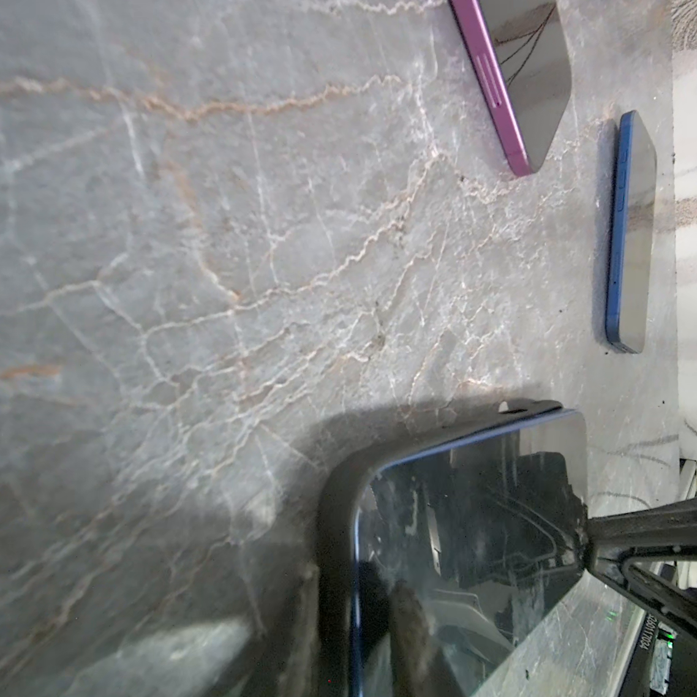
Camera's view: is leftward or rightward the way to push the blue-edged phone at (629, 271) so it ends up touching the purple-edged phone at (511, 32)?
leftward
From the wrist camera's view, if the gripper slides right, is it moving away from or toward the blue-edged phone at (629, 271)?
toward
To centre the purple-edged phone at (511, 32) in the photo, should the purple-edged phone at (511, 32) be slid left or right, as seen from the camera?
left
